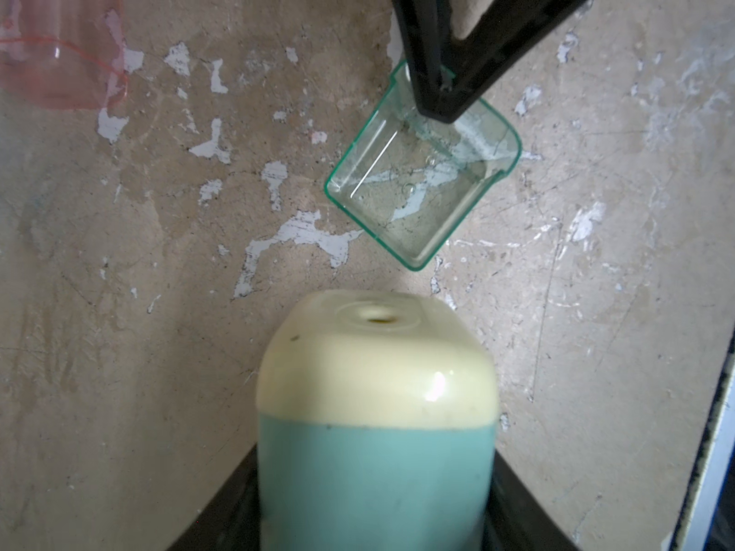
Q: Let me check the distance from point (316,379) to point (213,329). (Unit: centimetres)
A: 12.0 cm.
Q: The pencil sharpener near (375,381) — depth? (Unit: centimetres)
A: 6.2 cm.
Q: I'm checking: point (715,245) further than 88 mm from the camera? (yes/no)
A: Yes.
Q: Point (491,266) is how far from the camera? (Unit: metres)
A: 0.143 m.
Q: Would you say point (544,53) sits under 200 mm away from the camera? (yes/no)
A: Yes.
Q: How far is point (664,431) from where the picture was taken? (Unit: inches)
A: 5.4 in.
